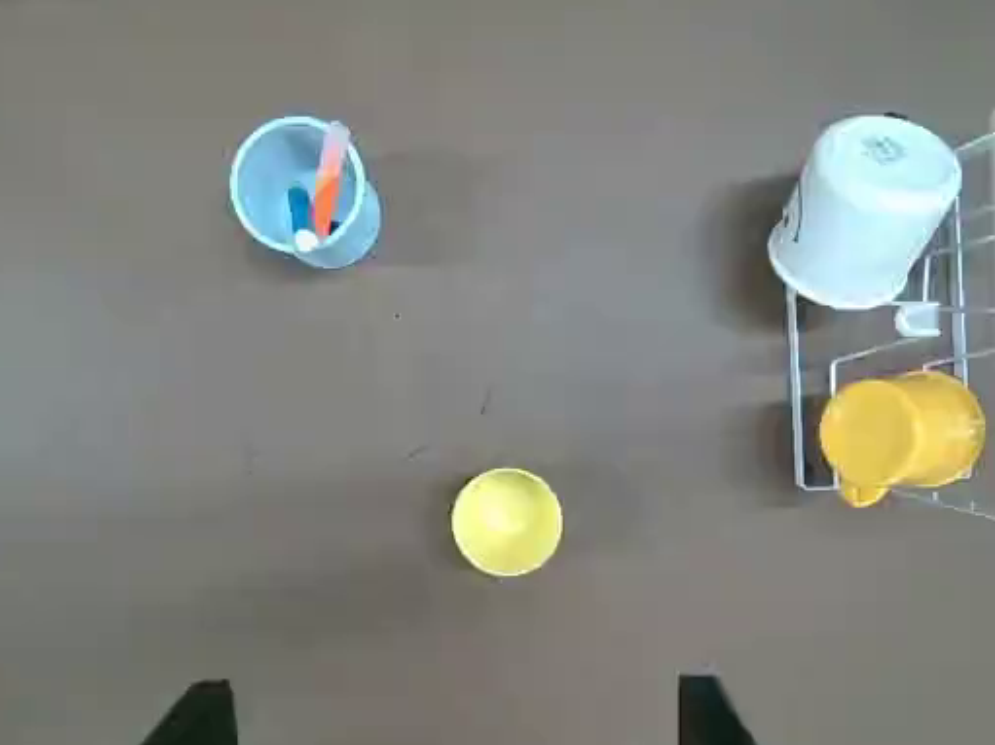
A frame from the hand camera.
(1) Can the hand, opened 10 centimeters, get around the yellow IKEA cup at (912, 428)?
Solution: Yes.
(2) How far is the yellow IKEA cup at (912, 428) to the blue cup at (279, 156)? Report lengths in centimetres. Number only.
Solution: 44.9
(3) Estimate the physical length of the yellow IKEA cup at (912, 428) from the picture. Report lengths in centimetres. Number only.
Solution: 9.8
